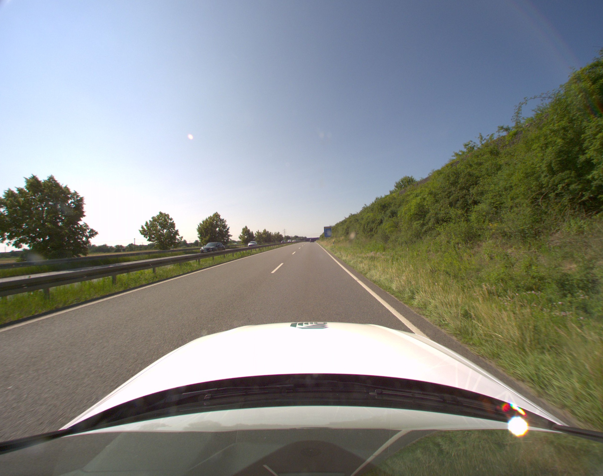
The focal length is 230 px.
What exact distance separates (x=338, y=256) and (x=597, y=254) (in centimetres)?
1363

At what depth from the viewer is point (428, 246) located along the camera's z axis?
41.9ft

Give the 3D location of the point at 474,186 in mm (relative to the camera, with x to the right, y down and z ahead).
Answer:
(8205, -2392, 11009)

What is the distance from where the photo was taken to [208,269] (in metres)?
11.9

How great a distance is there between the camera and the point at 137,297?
20.3ft

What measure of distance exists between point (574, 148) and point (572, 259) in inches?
118

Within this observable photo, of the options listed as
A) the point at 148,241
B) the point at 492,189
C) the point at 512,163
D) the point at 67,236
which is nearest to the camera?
the point at 512,163

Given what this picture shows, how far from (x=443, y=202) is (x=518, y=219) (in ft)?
13.4

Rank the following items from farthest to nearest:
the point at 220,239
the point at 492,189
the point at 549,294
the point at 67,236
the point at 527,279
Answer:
the point at 220,239 → the point at 67,236 → the point at 492,189 → the point at 527,279 → the point at 549,294

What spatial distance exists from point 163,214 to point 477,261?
3698cm

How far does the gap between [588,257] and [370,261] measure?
6641 millimetres

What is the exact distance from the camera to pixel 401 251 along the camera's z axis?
1521 centimetres

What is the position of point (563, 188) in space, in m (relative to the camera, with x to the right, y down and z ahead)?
(7.13, -1.31, 6.25)

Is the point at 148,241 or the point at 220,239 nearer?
the point at 148,241

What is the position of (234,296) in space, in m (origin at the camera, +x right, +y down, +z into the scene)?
(-1.91, 1.57, 6.02)

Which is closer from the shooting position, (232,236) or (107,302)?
(107,302)

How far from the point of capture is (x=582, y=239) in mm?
5606

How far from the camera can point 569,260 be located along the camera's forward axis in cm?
545

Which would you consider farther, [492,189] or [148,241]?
[148,241]

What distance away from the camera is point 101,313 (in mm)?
4890

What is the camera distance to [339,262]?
14060mm

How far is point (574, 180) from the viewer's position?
5.89 meters

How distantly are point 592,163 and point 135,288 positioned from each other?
13355 mm
